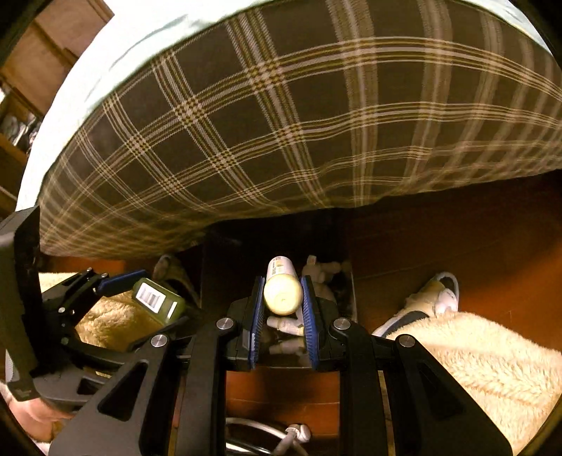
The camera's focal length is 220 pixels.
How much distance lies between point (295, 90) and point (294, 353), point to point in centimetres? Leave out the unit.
42.4
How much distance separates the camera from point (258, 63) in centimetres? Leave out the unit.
6.9
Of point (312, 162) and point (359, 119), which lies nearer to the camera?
point (359, 119)
